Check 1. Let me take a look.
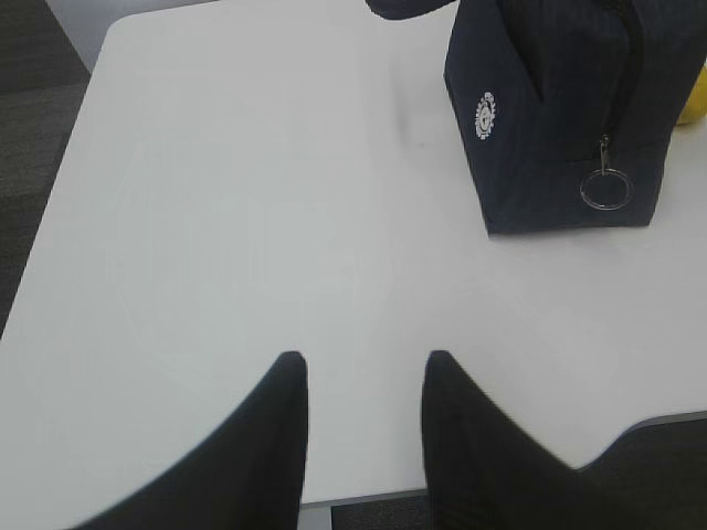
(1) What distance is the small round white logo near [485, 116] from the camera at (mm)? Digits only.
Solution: 343
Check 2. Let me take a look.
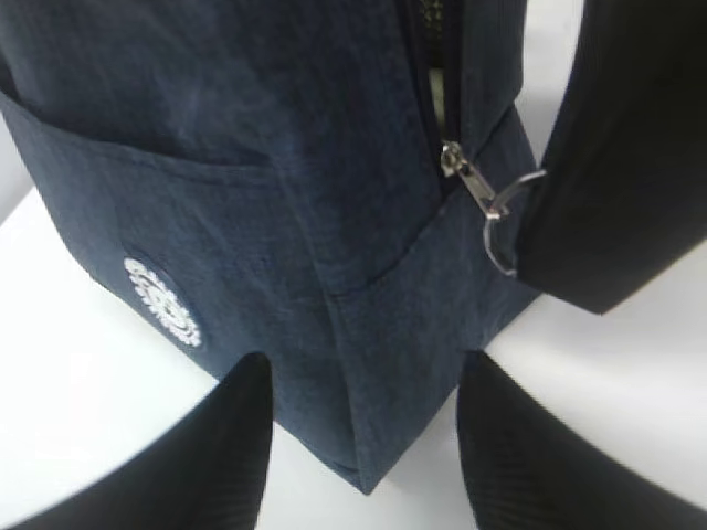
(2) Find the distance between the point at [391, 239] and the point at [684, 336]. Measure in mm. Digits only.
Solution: 124
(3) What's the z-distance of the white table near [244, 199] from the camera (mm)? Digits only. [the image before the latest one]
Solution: 401
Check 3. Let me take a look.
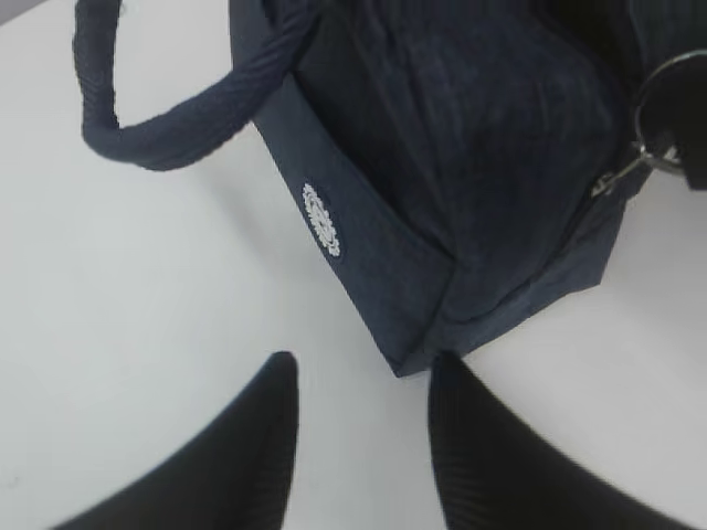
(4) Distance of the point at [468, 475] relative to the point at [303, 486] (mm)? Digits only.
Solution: 170
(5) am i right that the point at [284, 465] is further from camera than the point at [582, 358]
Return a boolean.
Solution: False
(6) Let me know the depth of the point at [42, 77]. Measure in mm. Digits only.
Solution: 367
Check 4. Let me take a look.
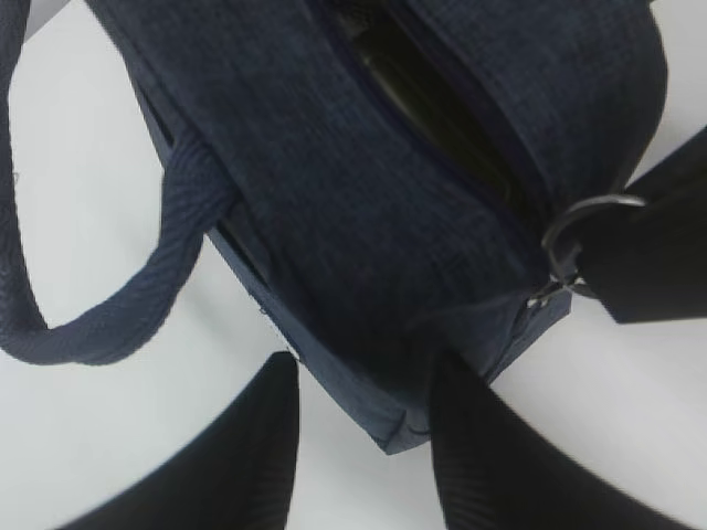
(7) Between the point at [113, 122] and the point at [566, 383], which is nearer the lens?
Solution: point at [566, 383]
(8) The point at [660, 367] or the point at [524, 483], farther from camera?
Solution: point at [660, 367]
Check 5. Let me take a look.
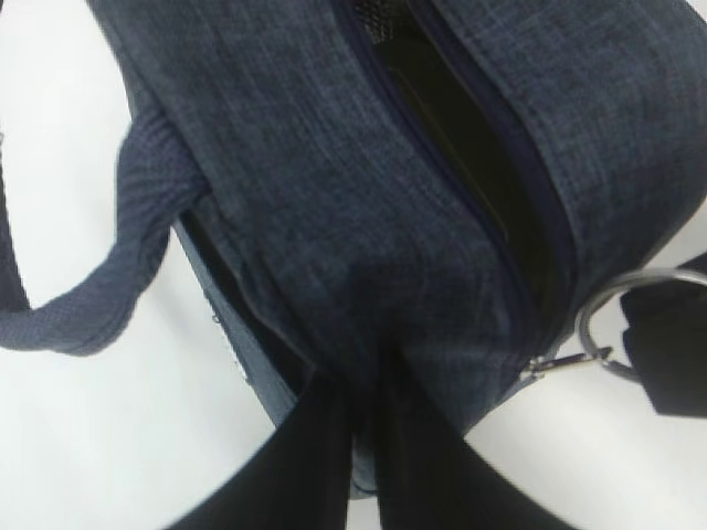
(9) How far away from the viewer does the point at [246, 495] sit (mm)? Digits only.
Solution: 67
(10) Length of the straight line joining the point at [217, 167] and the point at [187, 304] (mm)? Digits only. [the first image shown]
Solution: 126
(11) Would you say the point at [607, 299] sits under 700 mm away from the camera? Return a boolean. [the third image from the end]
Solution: True
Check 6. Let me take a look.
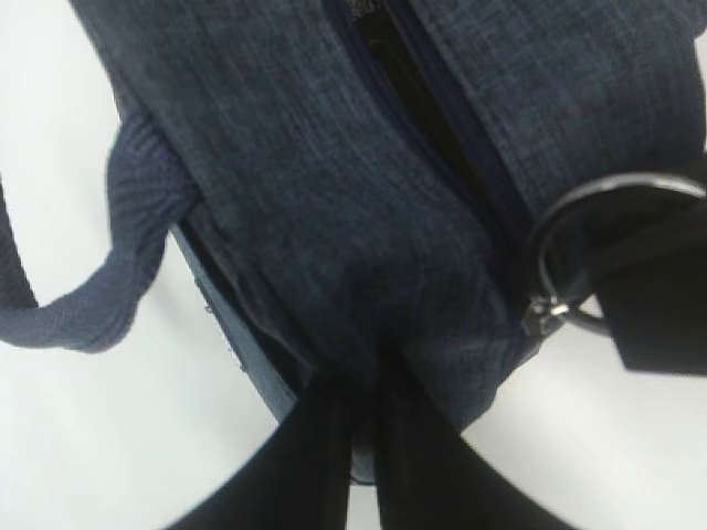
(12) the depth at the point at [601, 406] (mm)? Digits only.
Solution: 246
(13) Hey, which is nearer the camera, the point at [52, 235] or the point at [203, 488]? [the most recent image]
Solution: point at [203, 488]
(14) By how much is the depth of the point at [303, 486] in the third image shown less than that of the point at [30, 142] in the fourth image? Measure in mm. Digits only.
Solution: 127
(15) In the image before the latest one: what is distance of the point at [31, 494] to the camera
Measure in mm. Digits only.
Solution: 239
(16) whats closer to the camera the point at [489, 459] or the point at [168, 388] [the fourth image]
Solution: point at [489, 459]
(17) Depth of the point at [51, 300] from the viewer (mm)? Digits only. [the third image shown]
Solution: 292
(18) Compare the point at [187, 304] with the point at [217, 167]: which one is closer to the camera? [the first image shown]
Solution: point at [187, 304]
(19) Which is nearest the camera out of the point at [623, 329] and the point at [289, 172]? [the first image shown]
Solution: point at [623, 329]
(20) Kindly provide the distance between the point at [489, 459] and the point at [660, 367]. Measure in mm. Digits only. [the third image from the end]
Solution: 224
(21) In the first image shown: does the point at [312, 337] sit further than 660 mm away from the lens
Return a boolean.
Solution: False
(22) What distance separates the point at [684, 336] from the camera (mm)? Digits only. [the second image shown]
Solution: 189
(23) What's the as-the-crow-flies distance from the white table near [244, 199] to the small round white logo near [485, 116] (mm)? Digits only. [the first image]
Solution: 180
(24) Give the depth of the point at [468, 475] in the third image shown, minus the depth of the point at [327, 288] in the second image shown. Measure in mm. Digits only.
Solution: -41
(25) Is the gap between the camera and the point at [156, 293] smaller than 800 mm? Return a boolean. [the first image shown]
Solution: True
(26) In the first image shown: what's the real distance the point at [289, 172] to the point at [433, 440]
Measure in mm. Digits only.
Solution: 331
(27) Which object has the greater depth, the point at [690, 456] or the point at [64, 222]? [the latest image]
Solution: point at [64, 222]
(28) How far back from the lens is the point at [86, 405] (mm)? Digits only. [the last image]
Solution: 246
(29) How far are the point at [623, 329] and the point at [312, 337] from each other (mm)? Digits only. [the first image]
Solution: 181
